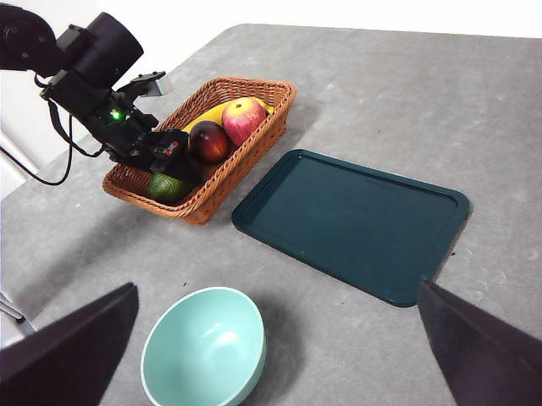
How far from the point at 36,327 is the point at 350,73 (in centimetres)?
63.3

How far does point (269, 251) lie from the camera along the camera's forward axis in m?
0.48

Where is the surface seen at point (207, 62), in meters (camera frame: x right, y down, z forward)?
(-0.164, -0.328, 0.898)

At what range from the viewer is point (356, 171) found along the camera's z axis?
0.52 metres

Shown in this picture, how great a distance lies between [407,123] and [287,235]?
0.847 ft

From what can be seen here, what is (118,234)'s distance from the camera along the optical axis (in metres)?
0.57

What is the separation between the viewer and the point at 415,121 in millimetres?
570

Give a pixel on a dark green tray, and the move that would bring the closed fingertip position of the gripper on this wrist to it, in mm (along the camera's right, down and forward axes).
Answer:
(351, 220), offset (90, -7, 347)

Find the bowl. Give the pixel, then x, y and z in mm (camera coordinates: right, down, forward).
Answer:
[203,351], at (-77, 157, 401)

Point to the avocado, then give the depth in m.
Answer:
[169, 187], 0.543 m

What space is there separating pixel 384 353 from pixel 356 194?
205 mm

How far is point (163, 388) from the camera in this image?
1.157 ft

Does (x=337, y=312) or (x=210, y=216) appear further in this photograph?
(x=210, y=216)

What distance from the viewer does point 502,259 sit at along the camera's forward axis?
393 mm

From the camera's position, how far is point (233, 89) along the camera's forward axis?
0.69 meters

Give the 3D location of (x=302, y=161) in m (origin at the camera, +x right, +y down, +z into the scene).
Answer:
(0.037, -0.059, 0.566)

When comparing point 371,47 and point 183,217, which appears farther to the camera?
point 371,47

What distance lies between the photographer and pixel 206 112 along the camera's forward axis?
0.70 meters

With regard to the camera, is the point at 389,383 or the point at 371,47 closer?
the point at 389,383

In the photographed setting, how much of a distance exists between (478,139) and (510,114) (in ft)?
0.21
